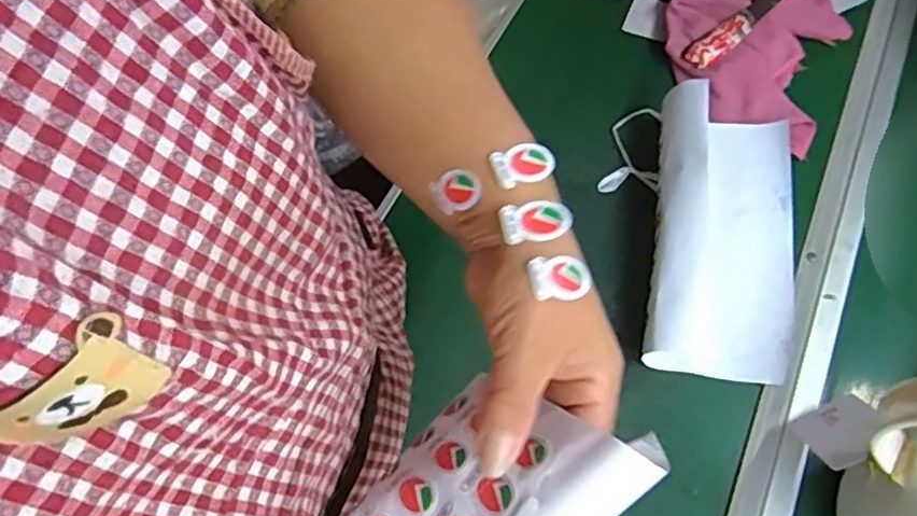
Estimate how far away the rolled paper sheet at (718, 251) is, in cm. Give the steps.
Edges: (706, 80), (682, 374)
Actual span ~ 23.2 cm
Span in pixels = sqrt((706 - 682)**2 + (374 - 80)**2) = 295 px
Focal length ~ 680 px
Depth = focal length * actual span / span in pixels = 680 * 23.2 / 295 = 53.5 cm
